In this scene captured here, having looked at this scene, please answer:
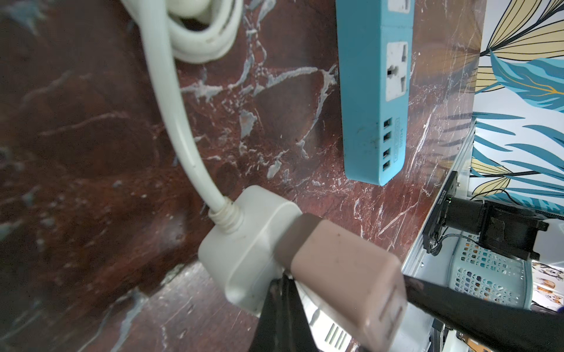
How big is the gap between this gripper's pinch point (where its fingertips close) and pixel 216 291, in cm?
4.2

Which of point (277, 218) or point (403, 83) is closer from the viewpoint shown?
point (277, 218)

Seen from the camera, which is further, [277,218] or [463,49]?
[463,49]

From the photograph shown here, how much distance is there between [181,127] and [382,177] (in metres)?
0.146

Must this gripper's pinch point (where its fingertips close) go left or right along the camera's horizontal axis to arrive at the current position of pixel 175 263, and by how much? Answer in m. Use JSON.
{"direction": "left", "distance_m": 0.051}

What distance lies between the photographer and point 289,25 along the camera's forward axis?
112 mm

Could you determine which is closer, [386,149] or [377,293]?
[377,293]

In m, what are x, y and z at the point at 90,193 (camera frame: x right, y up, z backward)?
(-0.069, -0.006, -0.071)

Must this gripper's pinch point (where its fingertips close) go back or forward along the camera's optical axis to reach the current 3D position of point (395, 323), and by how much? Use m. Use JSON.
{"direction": "back", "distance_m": 0.019}

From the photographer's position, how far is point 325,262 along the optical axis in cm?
7.5

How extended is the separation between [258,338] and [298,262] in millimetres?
27

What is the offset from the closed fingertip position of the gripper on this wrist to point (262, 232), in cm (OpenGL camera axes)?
(-0.8, 2.7, 0.9)

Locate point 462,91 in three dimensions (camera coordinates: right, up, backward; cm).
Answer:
(38.1, 16.6, -41.3)

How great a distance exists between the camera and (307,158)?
0.464ft

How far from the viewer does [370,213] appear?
0.741ft

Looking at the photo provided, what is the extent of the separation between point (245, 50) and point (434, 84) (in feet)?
1.036

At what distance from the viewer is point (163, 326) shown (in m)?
0.096

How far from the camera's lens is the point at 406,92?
0.156 m

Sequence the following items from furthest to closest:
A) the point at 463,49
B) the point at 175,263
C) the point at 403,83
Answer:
the point at 463,49, the point at 403,83, the point at 175,263

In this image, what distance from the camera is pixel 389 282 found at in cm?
6.9

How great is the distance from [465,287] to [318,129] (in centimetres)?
88.6

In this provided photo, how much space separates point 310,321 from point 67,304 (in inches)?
4.71

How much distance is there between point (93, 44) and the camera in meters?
0.065

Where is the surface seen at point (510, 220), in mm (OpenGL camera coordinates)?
(399, -73, -342)

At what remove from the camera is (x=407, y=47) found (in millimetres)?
143

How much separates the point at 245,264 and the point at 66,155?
0.236 ft

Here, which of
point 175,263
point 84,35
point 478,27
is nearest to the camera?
point 84,35
